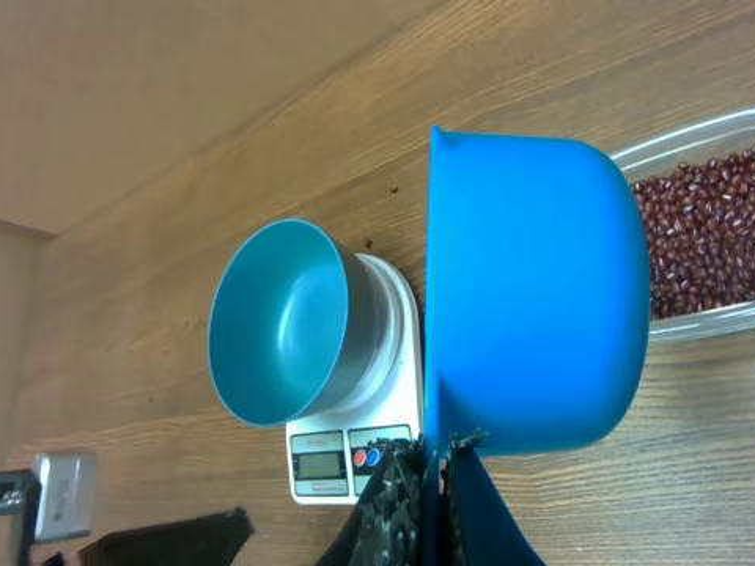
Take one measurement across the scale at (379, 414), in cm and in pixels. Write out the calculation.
Physical span ~ 20.4 cm
Edges: (321, 503), (411, 290)
Span in the image = sqrt((411 - 321)**2 + (503 - 290)**2) = 231 px
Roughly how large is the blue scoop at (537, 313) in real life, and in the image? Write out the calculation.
Physical span ~ 6.5 cm
Edges: (535, 451), (540, 138)
Span in the image = sqrt((540 - 535)**2 + (451 - 138)**2) = 313 px
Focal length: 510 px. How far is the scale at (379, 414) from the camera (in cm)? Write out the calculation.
Distance = focal length * physical span / span in the image = 510 * 20.4 / 231 = 45.0 cm
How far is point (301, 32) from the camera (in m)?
0.55
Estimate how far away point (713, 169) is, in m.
0.30
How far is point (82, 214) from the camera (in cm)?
86.4
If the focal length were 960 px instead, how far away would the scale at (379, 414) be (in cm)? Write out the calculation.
Distance = focal length * physical span / span in the image = 960 * 20.4 / 231 = 84.8 cm
